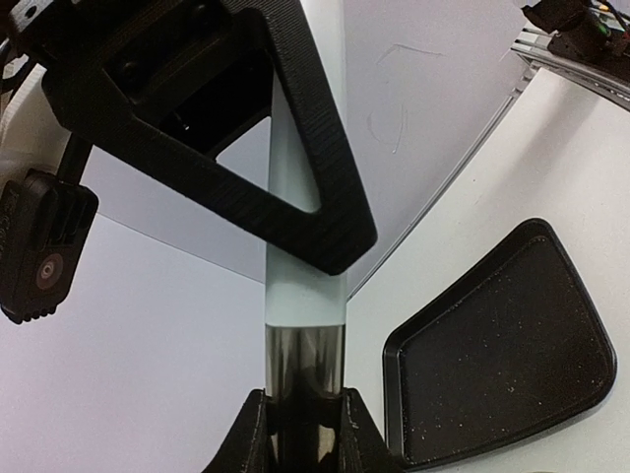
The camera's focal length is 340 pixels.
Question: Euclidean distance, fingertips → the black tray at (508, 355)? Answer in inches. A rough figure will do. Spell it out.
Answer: fourteen inches

